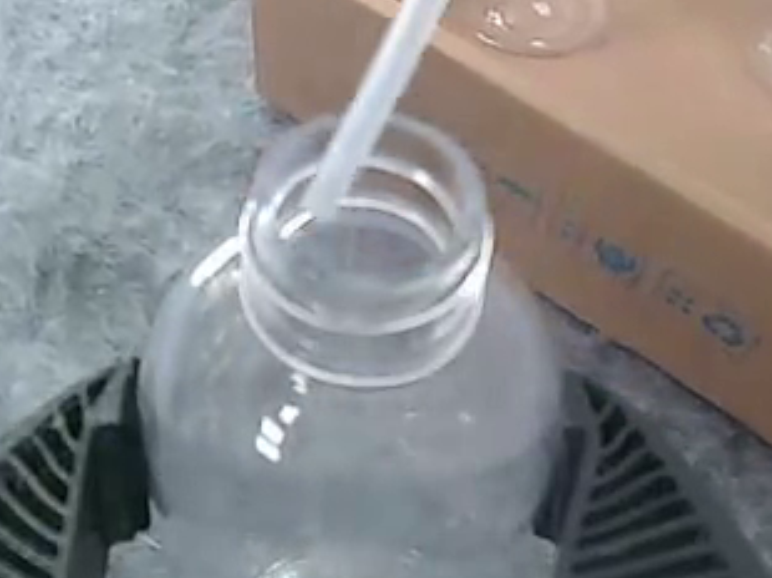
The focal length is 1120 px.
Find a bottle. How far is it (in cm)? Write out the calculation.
Pixel: (352, 387)
Edges: (149, 453), (553, 440)
Size in the image = √((553 − 149)² + (453 − 440)²) = 404 px
Physical size ≈ 4.1 cm
Distance = focal length × physical size ÷ size in the image = 1120 × 4.1 ÷ 404 = 11.4 cm
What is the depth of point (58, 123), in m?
0.267
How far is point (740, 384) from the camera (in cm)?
21.5
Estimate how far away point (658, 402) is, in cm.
23.0
